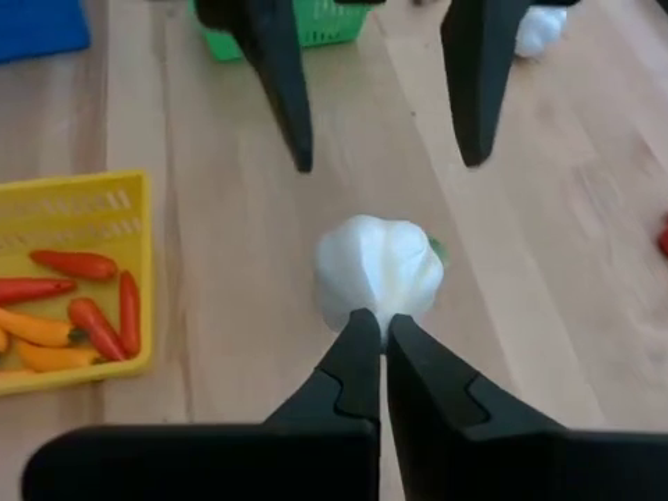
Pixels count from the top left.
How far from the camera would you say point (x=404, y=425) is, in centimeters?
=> 8.6cm.
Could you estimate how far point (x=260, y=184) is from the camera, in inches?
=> 12.8in.
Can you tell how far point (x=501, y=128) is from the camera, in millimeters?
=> 362mm.
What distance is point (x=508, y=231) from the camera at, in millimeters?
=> 317mm.
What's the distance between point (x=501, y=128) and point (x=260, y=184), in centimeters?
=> 19.9cm.
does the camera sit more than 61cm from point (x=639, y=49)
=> No.
